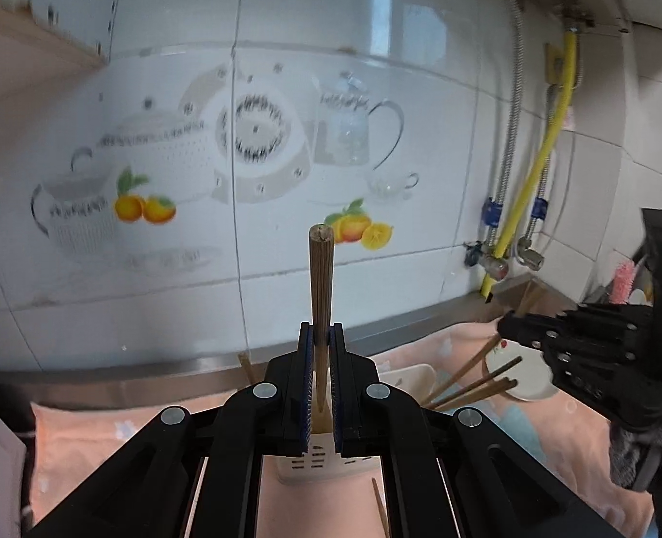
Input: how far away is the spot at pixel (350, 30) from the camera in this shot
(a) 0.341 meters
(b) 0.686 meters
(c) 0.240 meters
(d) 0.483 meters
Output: (c) 0.240 meters
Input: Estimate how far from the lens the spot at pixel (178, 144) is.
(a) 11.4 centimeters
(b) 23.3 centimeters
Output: (b) 23.3 centimeters
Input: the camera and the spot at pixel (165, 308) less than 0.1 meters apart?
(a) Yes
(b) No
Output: (b) No
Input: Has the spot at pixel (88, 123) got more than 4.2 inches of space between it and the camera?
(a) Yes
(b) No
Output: (a) Yes
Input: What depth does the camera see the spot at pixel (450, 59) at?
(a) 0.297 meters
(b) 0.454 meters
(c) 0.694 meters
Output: (a) 0.297 meters
